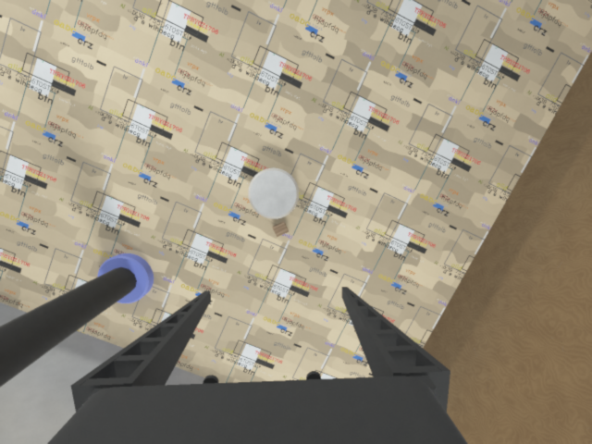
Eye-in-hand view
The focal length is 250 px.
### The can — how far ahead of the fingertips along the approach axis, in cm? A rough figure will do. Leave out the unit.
25

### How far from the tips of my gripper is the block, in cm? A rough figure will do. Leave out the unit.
27

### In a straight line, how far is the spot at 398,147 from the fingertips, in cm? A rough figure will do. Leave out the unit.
38

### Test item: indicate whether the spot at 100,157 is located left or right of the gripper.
left

